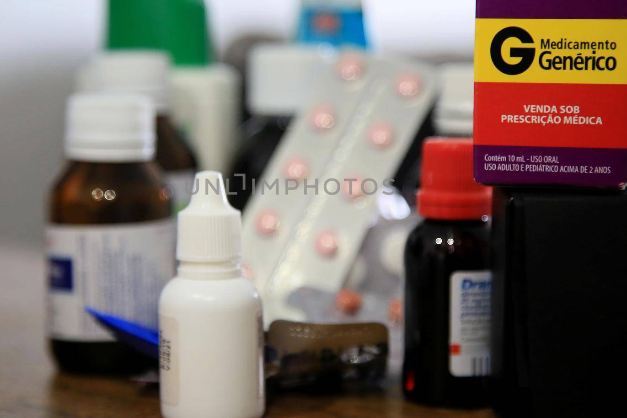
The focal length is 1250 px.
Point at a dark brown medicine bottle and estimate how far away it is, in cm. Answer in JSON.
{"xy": [105, 232], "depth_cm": 38.0}
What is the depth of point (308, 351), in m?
0.365
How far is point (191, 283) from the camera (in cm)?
34.1
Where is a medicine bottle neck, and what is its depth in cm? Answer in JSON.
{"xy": [209, 270], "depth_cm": 34.1}
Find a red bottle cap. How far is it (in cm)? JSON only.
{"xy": [451, 182], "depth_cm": 35.5}
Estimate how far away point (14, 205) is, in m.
0.538
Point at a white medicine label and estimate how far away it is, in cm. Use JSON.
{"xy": [105, 275], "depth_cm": 38.1}
